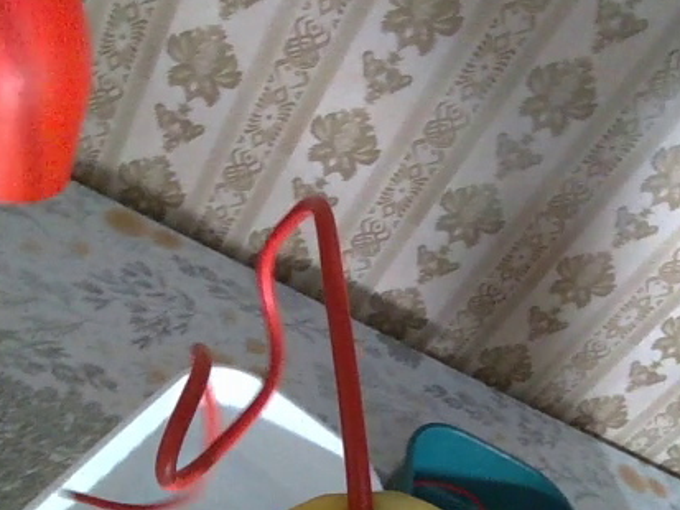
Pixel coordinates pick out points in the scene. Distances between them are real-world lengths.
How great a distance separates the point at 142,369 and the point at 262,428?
0.350 ft

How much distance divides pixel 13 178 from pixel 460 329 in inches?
19.77

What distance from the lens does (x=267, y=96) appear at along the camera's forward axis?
582 millimetres

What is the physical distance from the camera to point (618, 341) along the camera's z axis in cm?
68.5

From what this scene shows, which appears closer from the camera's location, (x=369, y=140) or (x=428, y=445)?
(x=428, y=445)

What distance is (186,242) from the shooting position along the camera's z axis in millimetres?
632

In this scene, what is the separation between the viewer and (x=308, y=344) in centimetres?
60.4

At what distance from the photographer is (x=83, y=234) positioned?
22.32 inches

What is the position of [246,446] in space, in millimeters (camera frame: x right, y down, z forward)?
(-68, 139, 456)

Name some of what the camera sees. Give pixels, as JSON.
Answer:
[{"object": "red cable", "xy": [335, 329]}]

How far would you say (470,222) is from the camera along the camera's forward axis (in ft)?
2.066

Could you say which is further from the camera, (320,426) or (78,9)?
(320,426)

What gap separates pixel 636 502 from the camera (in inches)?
26.56

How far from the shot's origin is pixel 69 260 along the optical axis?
0.534 meters

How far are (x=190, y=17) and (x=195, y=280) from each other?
8.96 inches

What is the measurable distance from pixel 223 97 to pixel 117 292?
0.196 m

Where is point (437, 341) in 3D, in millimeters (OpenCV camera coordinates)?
(107, 96, 702)

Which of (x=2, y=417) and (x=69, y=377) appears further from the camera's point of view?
(x=69, y=377)
